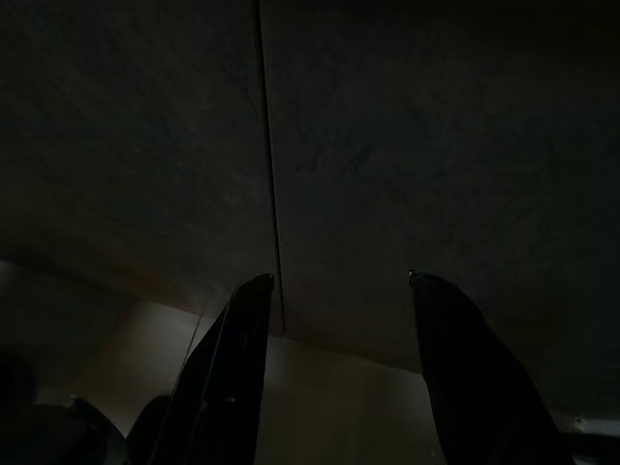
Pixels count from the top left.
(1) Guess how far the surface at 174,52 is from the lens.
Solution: Roughly 6.3 in
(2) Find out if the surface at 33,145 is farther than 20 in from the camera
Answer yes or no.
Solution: No
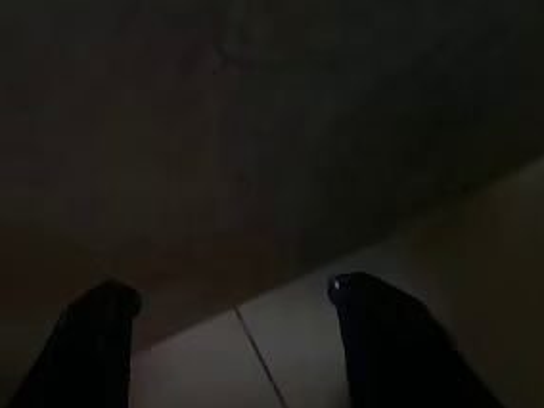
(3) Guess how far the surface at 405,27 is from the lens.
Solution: Roughly 13.9 in
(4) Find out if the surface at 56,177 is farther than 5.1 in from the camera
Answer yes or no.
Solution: Yes
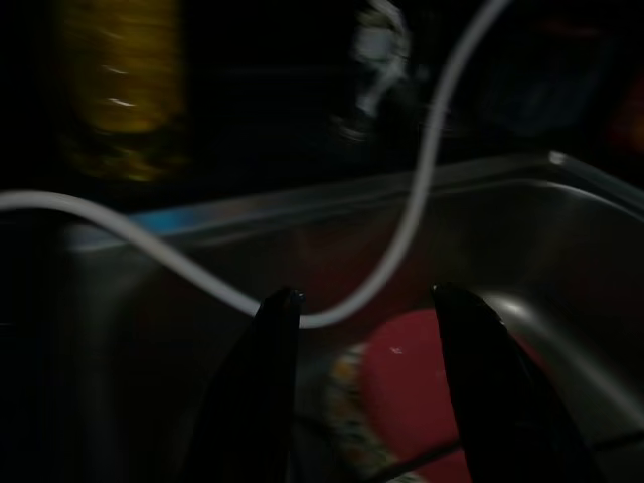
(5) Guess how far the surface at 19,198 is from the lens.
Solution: Roughly 8.7 in
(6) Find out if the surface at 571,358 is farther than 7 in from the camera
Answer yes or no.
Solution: Yes
